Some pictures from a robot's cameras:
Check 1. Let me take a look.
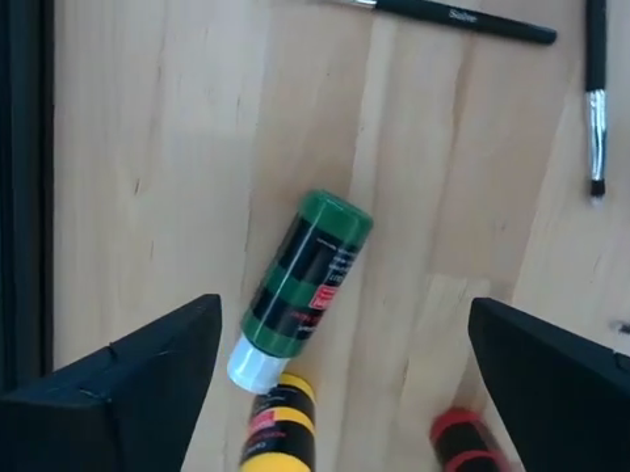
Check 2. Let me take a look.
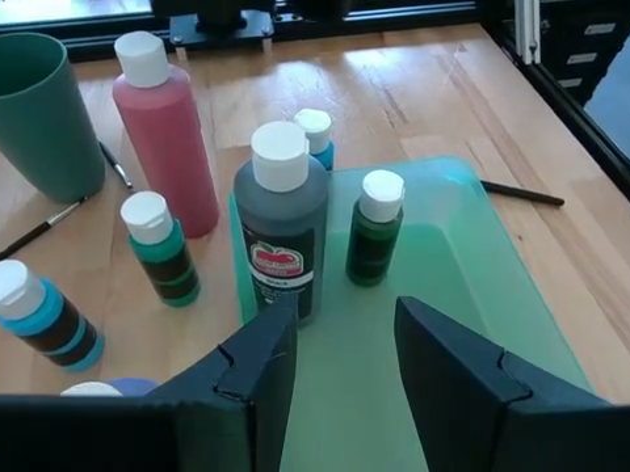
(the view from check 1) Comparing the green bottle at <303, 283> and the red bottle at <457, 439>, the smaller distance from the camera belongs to the green bottle.
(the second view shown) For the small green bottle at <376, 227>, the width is 3.2 cm.
